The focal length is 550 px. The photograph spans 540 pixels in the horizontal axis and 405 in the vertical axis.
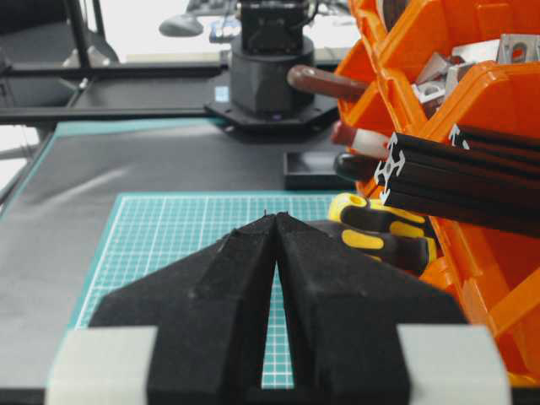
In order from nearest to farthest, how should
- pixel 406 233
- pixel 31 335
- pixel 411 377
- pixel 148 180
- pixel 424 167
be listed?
pixel 411 377
pixel 424 167
pixel 406 233
pixel 31 335
pixel 148 180

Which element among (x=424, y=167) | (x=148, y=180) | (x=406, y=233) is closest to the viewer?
(x=424, y=167)

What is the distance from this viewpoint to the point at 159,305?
0.08m

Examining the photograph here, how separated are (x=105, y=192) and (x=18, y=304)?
16.0 centimetres

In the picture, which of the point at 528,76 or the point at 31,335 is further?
the point at 31,335

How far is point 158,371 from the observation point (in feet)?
0.23

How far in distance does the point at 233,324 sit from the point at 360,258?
0.108 feet

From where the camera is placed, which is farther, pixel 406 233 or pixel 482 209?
pixel 406 233

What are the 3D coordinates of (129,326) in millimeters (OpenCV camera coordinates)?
(-20, 16, 78)

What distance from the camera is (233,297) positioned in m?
0.09

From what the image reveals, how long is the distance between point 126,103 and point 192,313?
714 mm

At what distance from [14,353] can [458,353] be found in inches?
16.85

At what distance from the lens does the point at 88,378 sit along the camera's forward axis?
6.6 centimetres

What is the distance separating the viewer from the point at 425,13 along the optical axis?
0.31 metres

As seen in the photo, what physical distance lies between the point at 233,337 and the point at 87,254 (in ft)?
1.50

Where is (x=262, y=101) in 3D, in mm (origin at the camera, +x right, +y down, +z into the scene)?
(-5, -130, 654)

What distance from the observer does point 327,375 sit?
6.9 centimetres

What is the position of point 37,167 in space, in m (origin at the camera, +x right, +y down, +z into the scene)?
(-0.262, -0.049, 0.626)

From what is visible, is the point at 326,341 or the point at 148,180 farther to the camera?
the point at 148,180

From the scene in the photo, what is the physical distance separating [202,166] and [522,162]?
455 millimetres

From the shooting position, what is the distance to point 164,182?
59.6cm

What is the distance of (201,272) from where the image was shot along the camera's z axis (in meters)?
0.10

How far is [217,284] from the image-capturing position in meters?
0.09
